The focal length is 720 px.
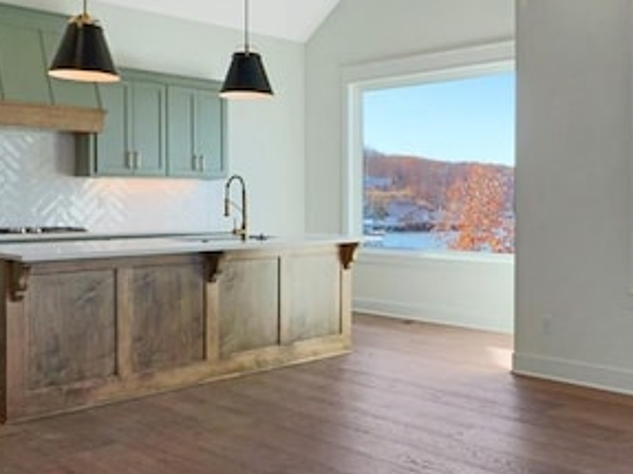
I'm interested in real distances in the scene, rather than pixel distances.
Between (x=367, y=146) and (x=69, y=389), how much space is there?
4.18 metres

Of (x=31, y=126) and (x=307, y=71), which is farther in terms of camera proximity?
(x=307, y=71)

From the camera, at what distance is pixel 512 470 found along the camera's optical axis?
3093 mm

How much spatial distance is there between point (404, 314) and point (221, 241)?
96.1 inches

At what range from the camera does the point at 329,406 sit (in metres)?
4.20

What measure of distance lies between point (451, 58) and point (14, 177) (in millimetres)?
3869

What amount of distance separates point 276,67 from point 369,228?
2.06m

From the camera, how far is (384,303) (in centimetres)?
737

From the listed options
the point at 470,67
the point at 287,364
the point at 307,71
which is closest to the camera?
the point at 287,364

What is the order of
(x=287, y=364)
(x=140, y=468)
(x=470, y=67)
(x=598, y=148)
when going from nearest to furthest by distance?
(x=140, y=468) → (x=598, y=148) → (x=287, y=364) → (x=470, y=67)

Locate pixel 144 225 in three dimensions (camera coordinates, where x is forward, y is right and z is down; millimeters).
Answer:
(7349, -1595, -121)

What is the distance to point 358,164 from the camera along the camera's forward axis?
7741mm

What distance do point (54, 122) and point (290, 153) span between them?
2.63 metres

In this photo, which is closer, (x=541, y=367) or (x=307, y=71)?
(x=541, y=367)

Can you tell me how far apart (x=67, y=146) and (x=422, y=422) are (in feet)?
14.3

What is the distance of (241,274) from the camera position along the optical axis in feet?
16.7

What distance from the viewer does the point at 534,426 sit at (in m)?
3.65

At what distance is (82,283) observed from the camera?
443 centimetres

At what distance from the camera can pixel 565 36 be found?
4.36 m

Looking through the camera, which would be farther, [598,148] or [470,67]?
[470,67]

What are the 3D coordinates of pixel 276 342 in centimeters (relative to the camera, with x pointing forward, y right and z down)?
(528, -25, 75)

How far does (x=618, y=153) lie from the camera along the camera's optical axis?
162 inches

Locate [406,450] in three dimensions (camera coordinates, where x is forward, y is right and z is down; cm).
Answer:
(342, 44, 101)
